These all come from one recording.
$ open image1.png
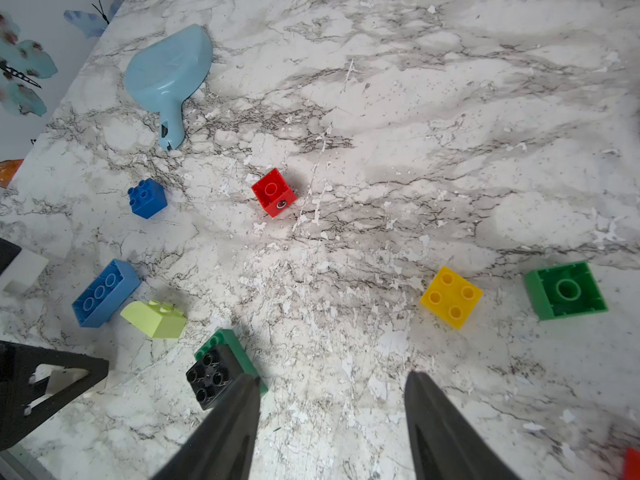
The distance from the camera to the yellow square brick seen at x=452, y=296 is 0.195 m.
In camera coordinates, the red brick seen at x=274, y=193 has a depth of 0.264 m.
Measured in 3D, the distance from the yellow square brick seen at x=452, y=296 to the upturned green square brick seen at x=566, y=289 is 0.073 m.
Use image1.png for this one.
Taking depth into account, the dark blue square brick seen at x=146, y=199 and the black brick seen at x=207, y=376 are 0.208 m apart.
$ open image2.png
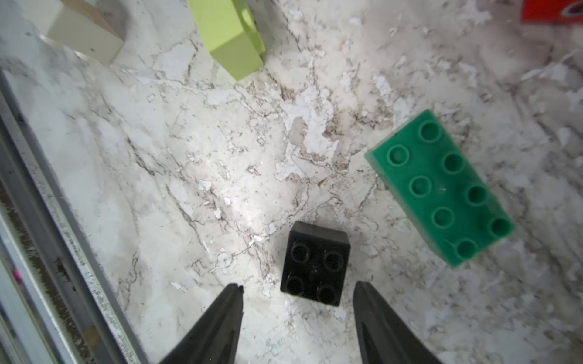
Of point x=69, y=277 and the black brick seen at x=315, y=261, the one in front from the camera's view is the black brick seen at x=315, y=261.
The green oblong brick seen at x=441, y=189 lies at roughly 0.094 m from the camera.
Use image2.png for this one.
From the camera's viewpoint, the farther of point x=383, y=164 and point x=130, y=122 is point x=130, y=122.
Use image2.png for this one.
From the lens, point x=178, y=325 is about 0.140 m away.
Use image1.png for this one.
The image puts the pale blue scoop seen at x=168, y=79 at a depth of 0.358 m.
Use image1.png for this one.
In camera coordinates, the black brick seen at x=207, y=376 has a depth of 0.208 m.
